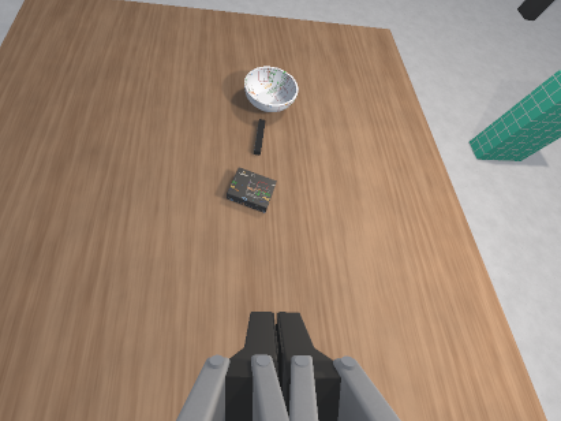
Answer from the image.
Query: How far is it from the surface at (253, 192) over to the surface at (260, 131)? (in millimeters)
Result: 135 mm
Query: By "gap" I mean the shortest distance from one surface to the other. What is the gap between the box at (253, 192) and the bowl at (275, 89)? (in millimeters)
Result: 134 mm
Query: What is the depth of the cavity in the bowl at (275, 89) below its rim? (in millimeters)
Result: 38 mm
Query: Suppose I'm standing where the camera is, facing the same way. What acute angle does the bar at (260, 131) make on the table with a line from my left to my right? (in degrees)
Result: 85°
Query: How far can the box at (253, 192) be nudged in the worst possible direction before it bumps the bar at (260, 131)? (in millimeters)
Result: 50 mm
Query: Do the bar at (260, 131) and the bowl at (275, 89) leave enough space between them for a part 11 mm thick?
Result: yes
